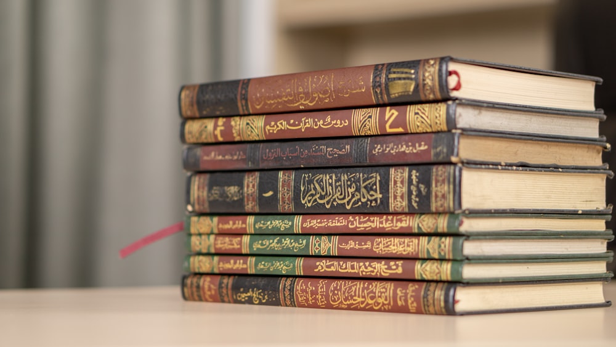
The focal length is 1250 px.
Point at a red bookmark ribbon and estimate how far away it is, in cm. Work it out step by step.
Location: (151, 238)
Edge pixels: (119, 254), (183, 223)
Apparent size = √((183 − 119)² + (254 − 223)²) = 71 px
Physical size ≈ 5.8 cm
Depth = focal length × physical size / apparent size = 1250 × 5.8 / 71 = 102.1 cm
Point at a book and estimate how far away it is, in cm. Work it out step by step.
Location: (394, 293)
Edge pixels: (182, 289), (610, 302)
Apparent size = √((610 − 182)² + (302 − 289)²) = 428 px
Physical size ≈ 29.3 cm
Depth = focal length × physical size / apparent size = 1250 × 29.3 / 428 = 85.6 cm
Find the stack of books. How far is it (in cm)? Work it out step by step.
Location: (397, 189)
Edge pixels: (188, 189), (603, 189)
Apparent size = 603 − 188 = 415 px
Physical size ≈ 28.4 cm
Depth = focal length × physical size / apparent size = 1250 × 28.4 / 415 = 85.5 cm
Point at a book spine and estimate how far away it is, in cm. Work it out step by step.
Location: (332, 246)
Edge pixels: (189, 243), (460, 248)
Apparent size = √((460 − 189)² + (248 − 243)²) = 271 px
Physical size ≈ 18.7 cm
Depth = focal length × physical size / apparent size = 1250 × 18.7 / 271 = 86.3 cm
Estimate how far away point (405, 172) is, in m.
0.83
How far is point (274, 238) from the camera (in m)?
0.90
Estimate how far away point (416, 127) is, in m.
0.82
